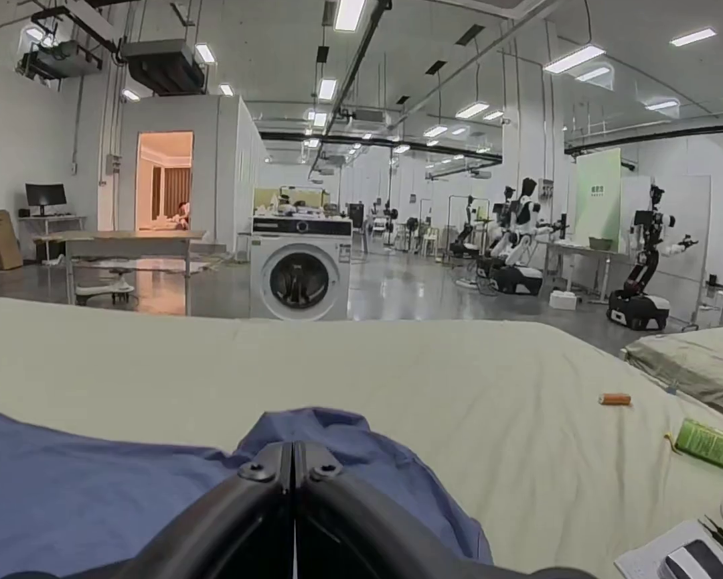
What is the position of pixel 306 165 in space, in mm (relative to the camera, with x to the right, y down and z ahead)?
(-1212, -2855, 8414)

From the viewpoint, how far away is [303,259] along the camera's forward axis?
2265 millimetres

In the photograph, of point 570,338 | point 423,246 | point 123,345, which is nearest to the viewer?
point 123,345

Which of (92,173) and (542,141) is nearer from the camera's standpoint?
(92,173)

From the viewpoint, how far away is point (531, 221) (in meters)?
4.722

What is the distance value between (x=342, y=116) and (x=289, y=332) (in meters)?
8.176

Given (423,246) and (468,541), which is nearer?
(468,541)

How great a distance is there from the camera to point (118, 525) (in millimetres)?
276

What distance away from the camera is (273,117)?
8.778 meters

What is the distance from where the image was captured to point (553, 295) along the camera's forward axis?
422.1cm

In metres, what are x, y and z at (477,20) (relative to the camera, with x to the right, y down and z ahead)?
(2.642, -5.513, 6.488)

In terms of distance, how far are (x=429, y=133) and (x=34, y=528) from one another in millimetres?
9233

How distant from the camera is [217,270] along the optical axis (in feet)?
17.803

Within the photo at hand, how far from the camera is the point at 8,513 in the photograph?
22.7 centimetres

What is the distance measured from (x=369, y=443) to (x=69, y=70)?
724.0 cm

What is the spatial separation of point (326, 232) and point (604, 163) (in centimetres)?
466.5

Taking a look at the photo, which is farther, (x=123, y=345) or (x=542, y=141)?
(x=542, y=141)

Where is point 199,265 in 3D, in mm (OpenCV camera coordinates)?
(-2334, -343, 5161)

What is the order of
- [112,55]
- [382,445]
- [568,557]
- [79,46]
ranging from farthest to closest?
[112,55], [79,46], [382,445], [568,557]

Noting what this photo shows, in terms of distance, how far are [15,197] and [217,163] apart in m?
3.619

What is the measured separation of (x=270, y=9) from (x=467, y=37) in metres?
4.394

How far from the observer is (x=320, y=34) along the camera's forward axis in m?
7.393

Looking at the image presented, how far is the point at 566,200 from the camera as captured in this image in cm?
673.6
